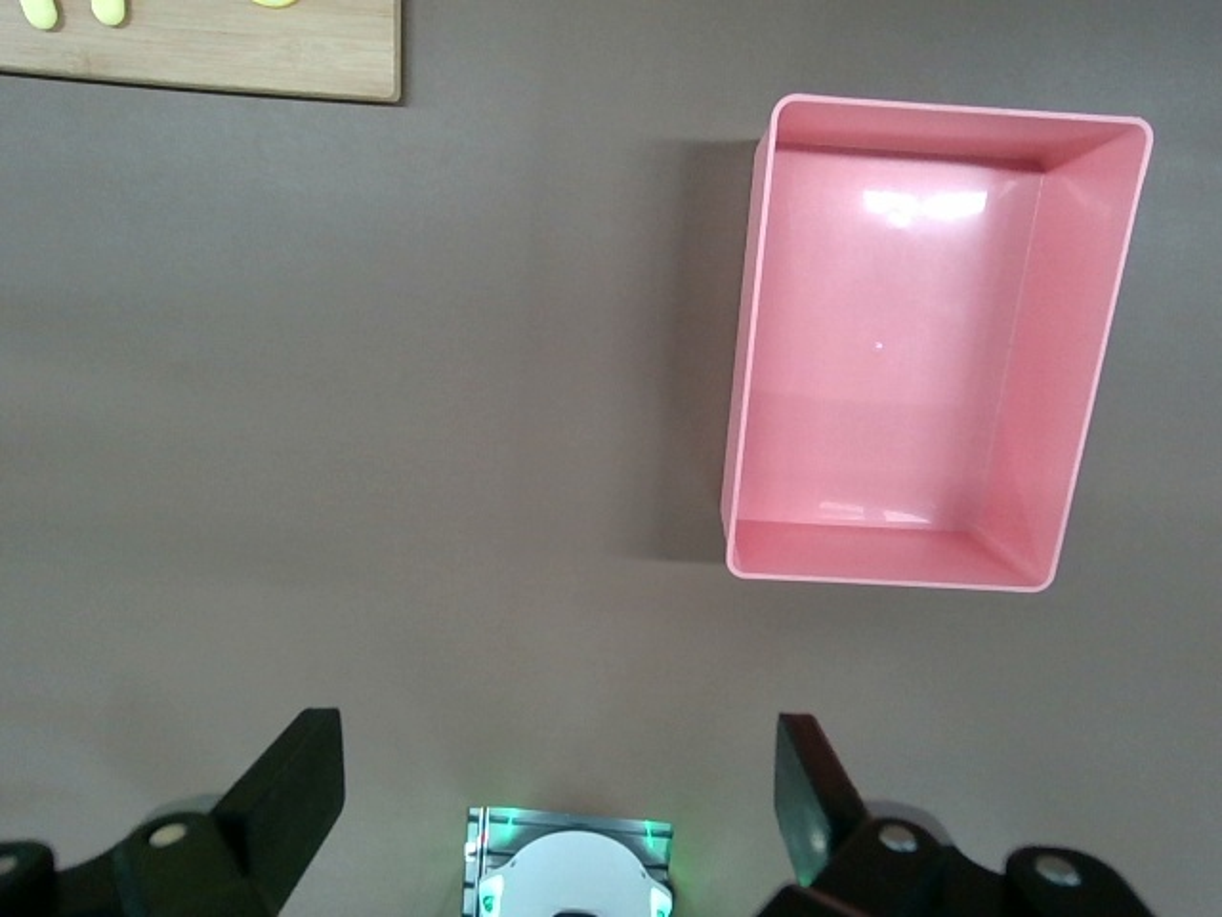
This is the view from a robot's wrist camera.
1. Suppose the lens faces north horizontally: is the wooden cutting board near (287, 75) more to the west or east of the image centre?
west
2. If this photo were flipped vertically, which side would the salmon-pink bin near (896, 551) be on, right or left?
right
